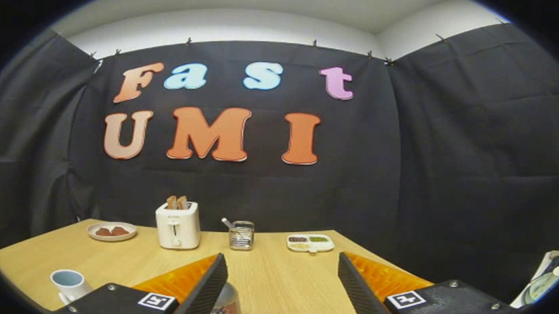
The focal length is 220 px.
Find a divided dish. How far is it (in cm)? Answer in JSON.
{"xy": [311, 242], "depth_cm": 75.8}
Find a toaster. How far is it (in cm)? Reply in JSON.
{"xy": [178, 226], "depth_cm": 63.7}
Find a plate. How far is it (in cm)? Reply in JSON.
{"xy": [111, 232], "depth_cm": 66.5}
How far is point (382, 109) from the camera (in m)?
1.04
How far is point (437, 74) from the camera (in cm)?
78.7
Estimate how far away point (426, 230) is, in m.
0.85
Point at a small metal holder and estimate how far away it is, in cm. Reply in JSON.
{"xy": [241, 236], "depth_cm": 71.9}
